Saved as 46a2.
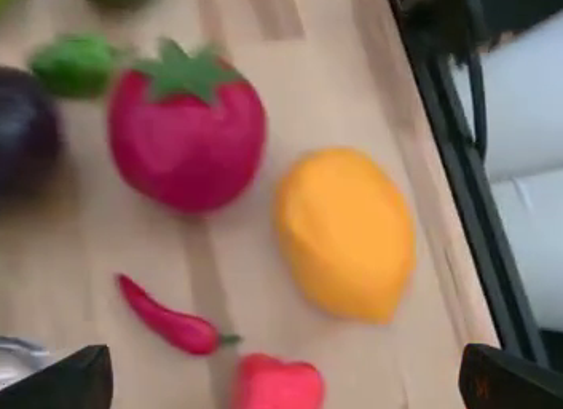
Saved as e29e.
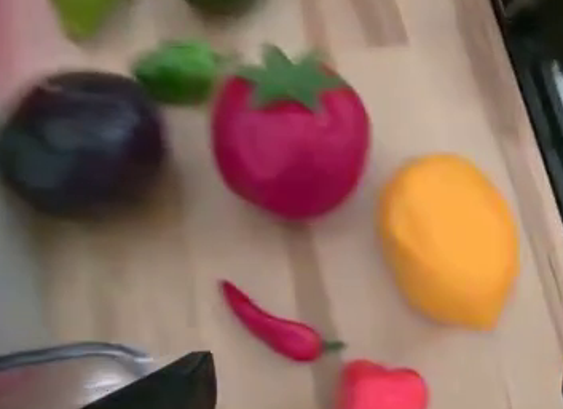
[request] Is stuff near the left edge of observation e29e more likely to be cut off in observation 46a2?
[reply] yes
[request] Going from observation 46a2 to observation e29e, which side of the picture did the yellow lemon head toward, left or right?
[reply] right
